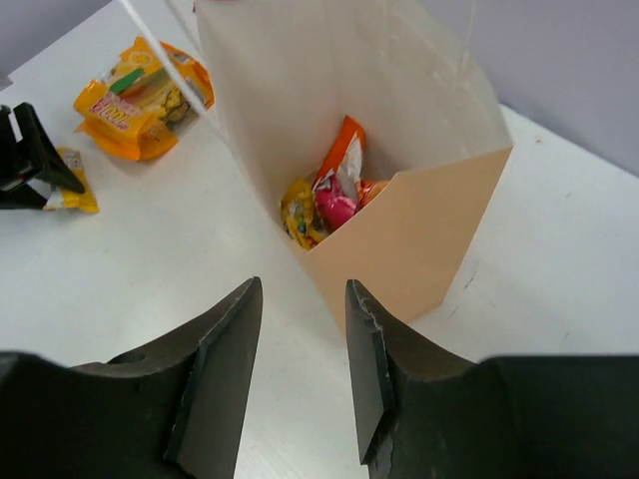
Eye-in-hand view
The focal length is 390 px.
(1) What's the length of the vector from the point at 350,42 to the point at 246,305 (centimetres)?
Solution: 26.0
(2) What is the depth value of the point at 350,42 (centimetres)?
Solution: 30.4
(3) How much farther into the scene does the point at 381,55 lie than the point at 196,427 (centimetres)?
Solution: 21.4
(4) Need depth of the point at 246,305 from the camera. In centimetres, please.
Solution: 11.8
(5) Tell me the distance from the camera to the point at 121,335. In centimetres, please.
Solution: 45.8
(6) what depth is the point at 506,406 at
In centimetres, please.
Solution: 3.1
